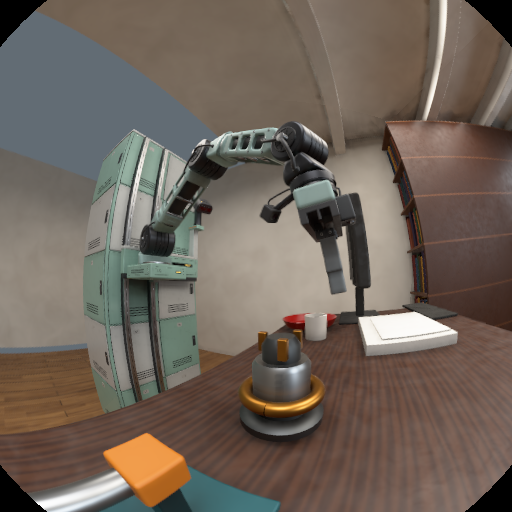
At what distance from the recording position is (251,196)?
2.60 meters

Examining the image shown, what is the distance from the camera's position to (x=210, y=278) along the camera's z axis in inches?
107.78

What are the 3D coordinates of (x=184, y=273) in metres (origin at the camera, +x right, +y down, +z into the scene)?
(-0.272, 0.067, 0.723)

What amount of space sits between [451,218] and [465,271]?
473 mm

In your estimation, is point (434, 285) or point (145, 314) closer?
point (145, 314)

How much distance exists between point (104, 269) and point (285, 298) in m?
1.91

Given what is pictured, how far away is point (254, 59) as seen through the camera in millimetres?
1071

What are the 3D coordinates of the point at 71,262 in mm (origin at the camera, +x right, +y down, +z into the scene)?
(-2822, 99, 2120)

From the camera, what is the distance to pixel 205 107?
5.257 ft

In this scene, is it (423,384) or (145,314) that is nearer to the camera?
(423,384)

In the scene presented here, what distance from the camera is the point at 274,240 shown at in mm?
2385

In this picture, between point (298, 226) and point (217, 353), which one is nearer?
point (298, 226)

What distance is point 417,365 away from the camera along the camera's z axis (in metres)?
0.31

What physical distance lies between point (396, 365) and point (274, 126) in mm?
2392

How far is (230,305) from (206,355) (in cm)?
79.2

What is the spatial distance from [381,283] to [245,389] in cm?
204.5

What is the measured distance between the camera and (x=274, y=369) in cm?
22.3

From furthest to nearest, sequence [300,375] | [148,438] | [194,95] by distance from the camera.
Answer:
[194,95] > [300,375] > [148,438]

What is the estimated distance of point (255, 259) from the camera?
2.47m

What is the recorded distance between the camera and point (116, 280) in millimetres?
665

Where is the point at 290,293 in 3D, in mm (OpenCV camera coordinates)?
(393, 428, 2221)

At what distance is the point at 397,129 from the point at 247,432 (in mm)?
2397

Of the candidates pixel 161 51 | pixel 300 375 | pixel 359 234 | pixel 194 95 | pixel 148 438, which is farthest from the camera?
pixel 194 95
